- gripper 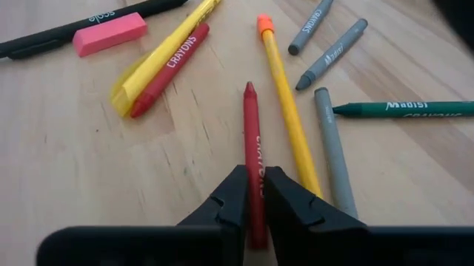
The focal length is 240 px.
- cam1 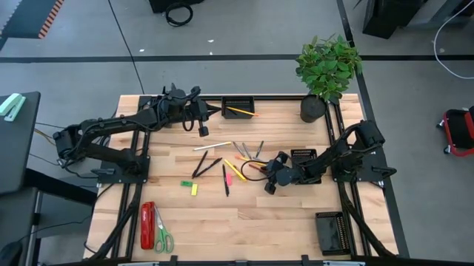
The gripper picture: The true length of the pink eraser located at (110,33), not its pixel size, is 4.9 centimeters.
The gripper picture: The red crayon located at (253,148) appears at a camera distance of 11.4 centimeters.
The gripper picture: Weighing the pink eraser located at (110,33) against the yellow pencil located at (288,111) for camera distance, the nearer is the yellow pencil.
